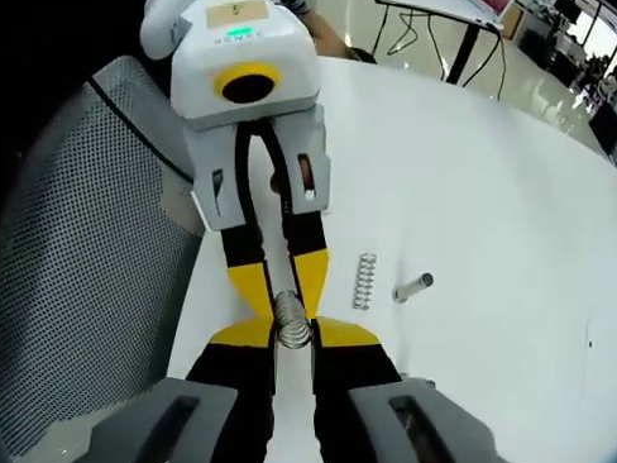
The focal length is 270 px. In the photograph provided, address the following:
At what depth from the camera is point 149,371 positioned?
21.7cm

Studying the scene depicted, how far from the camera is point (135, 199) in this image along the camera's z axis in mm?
198

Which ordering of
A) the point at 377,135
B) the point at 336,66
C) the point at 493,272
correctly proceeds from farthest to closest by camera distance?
the point at 336,66 → the point at 377,135 → the point at 493,272

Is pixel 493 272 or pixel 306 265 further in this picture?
pixel 493 272

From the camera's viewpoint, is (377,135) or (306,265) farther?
(377,135)

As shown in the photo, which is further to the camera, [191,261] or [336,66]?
[336,66]

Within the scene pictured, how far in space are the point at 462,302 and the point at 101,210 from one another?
0.35 m

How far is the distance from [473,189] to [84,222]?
0.43 m

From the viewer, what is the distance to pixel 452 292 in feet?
0.82

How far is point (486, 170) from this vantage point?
32.6 centimetres

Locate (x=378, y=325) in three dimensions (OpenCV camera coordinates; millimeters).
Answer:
(66, 88, 233)

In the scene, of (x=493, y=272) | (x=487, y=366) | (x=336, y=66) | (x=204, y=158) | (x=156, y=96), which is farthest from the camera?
(x=336, y=66)

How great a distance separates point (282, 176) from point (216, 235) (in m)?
0.14

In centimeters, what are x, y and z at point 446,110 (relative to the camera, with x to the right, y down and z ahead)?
(23.9, -19.4, 37.5)

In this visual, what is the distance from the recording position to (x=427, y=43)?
67.19 inches

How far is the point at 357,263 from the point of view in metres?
0.26

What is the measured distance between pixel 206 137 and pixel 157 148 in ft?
0.35

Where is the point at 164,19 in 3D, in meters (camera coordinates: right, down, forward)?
(-0.060, -0.089, 0.075)

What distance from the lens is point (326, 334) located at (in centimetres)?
9.7

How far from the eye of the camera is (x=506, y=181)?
0.32m

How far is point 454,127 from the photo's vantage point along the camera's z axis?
0.36 metres

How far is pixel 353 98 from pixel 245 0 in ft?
1.06

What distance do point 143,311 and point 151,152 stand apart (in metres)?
0.15
